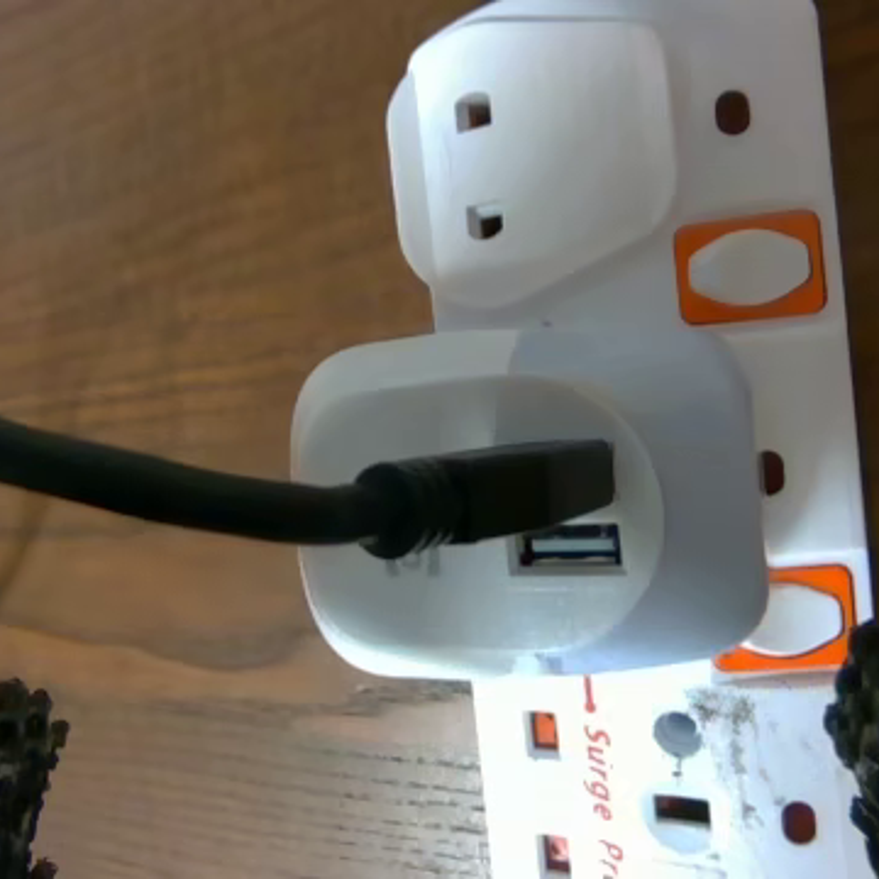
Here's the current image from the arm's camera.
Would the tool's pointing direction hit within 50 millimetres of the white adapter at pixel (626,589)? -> Yes.
